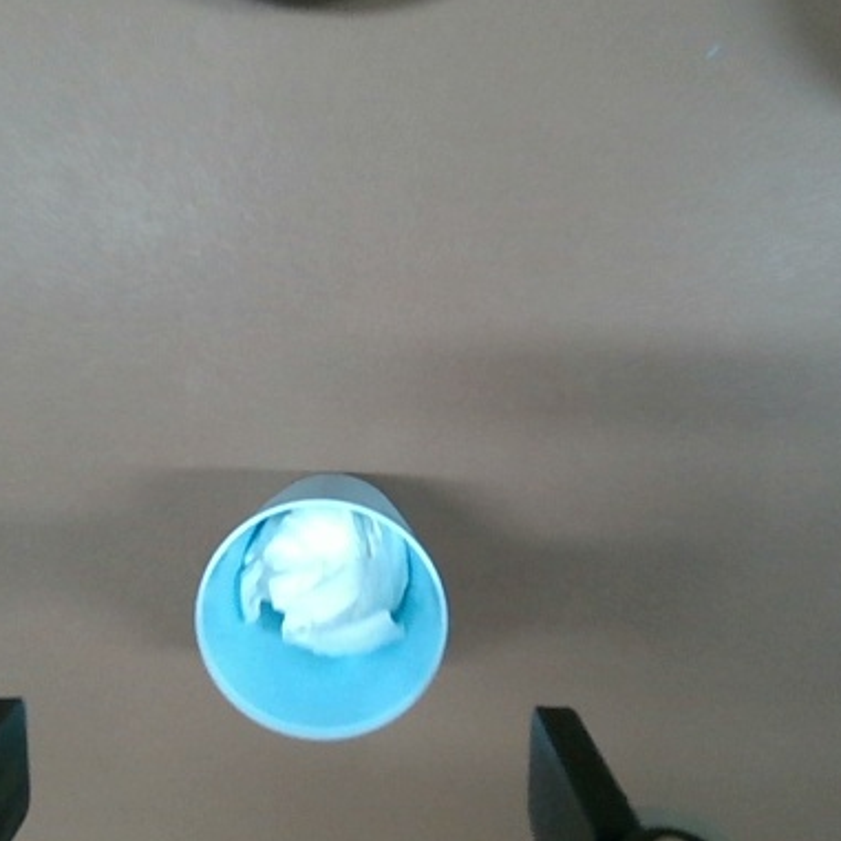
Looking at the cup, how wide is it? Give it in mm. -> 86
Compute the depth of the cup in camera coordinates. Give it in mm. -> 285
